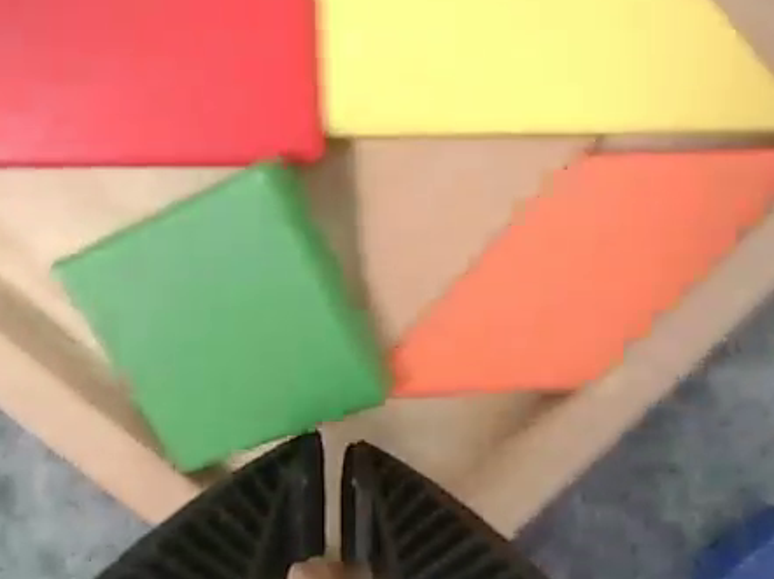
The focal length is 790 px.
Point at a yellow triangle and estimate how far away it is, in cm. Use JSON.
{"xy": [512, 23], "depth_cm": 10.5}
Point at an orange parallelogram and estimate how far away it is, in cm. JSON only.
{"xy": [599, 268], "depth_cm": 11.5}
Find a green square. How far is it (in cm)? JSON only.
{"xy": [223, 312], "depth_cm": 11.0}
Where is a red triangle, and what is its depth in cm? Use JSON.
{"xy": [128, 41], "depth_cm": 10.4}
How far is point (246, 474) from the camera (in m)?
0.108
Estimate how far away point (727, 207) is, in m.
0.113
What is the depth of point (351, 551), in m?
0.111
